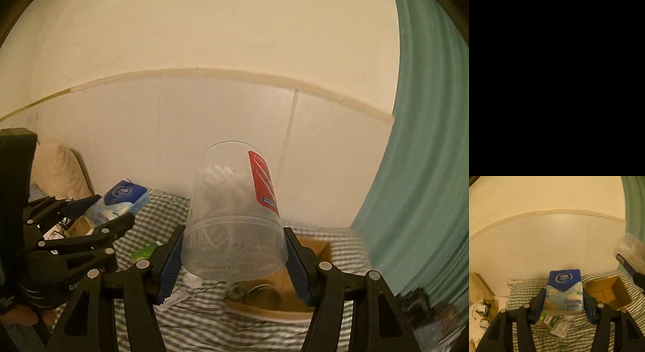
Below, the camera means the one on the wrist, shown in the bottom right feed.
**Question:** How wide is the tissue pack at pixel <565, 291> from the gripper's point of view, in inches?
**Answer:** roughly 2 inches

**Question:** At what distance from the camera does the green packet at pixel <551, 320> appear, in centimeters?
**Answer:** roughly 29 centimeters

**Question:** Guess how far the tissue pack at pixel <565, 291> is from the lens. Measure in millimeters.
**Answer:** roughly 95 millimeters

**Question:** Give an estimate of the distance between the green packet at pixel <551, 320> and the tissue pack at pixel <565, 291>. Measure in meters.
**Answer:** roughly 0.28 meters

